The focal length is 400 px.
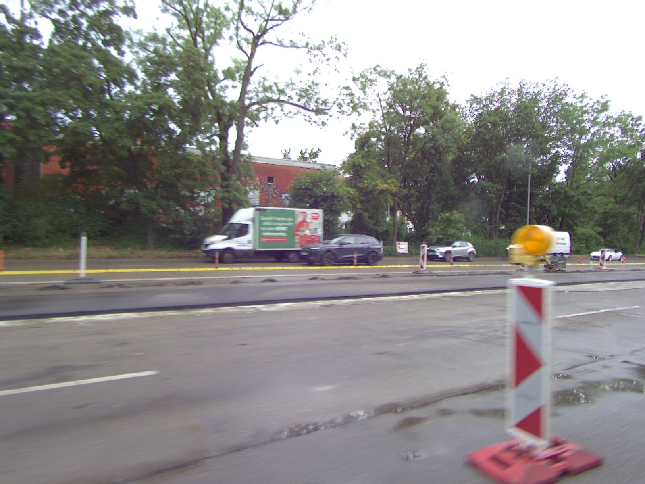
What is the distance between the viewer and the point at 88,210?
21368 millimetres

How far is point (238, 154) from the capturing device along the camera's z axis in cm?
2447

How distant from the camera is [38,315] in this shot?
693 centimetres

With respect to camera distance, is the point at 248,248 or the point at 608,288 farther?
the point at 248,248

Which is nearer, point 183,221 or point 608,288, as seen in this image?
point 608,288

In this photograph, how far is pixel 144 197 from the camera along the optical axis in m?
20.9

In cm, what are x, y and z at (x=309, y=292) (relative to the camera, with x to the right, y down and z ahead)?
(-33, 125, 1026)

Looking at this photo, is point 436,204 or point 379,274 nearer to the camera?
point 379,274

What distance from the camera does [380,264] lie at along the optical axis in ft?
68.7

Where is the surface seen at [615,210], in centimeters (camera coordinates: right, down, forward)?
(3528, -366, 4845)

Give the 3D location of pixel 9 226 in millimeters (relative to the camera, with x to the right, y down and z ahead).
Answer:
(-15061, -731, 18856)

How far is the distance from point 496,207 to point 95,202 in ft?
110

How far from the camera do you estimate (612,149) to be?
42.7 metres

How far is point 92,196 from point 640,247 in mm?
64988

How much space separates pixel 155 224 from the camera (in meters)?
22.2

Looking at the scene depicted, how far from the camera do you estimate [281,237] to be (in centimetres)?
2187

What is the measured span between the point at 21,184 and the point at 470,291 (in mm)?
21375

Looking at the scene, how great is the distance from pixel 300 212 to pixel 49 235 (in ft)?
42.6

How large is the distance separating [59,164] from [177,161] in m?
7.52

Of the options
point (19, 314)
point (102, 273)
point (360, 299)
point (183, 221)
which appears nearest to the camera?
point (19, 314)

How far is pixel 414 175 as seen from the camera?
33728 mm

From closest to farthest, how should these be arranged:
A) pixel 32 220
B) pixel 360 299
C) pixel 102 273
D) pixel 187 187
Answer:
pixel 360 299
pixel 102 273
pixel 32 220
pixel 187 187

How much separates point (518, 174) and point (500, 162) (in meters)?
2.40
